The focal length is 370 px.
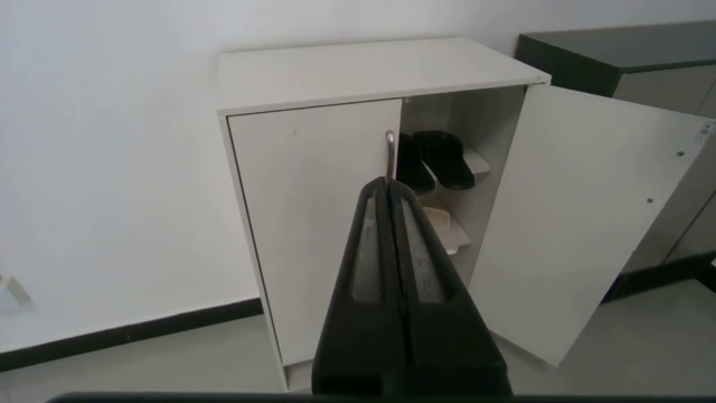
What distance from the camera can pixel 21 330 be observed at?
35.14 inches

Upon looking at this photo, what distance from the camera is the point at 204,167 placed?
0.776 metres

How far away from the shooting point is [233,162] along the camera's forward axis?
46.9 centimetres

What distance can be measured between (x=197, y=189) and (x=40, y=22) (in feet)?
1.206

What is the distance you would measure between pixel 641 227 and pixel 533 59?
0.405 meters

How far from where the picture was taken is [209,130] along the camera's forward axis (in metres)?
0.735

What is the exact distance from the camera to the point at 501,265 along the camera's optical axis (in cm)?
78.4

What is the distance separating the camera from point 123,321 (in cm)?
96.4

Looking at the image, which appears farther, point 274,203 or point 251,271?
point 251,271

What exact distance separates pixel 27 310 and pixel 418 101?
3.397 ft

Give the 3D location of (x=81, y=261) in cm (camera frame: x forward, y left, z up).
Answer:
(82.5, 62.2, -12.6)

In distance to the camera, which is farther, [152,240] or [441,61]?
[152,240]

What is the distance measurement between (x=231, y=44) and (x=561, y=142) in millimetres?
590

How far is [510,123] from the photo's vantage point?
65.1 centimetres

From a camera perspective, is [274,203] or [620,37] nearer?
[274,203]

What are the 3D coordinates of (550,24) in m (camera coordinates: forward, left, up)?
(0.815, -0.433, 0.404)

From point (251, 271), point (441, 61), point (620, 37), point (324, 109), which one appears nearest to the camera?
point (324, 109)

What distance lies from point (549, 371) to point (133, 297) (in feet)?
3.773

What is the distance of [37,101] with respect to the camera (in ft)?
2.048

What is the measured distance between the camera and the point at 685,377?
1119mm

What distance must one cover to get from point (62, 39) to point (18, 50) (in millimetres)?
66

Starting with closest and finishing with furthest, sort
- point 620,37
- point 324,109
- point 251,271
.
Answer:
point 324,109
point 620,37
point 251,271

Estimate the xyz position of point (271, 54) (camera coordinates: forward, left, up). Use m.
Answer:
(0.639, 0.149, 0.264)
